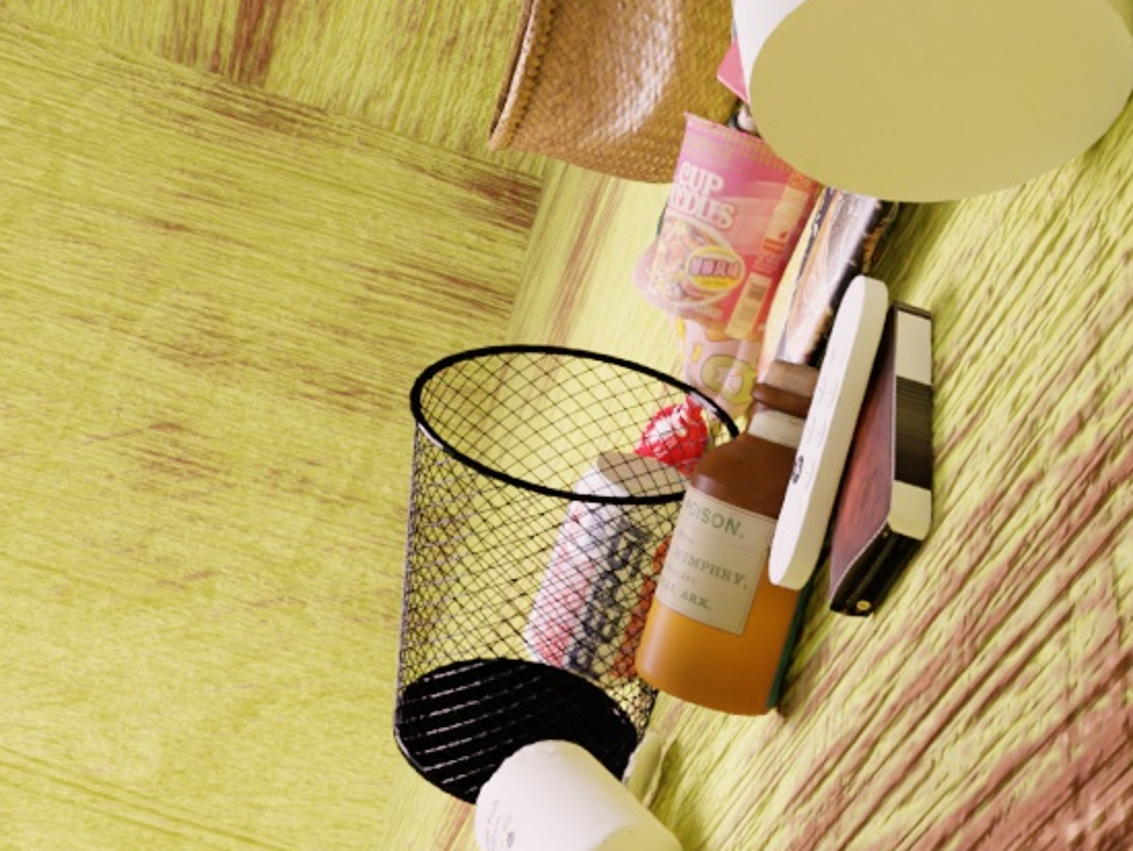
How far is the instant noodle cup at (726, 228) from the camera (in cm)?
105.6
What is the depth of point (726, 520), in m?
0.831
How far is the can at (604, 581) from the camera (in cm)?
118.9
